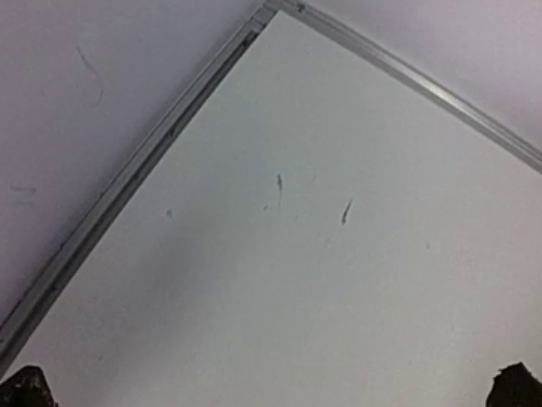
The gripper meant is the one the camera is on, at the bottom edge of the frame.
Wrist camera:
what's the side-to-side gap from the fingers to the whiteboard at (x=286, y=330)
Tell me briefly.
Should be 0.7cm to the right.
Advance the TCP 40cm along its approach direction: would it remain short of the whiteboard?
Nope
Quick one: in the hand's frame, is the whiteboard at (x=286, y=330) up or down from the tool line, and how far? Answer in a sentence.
The gripper should go 19.0cm down.
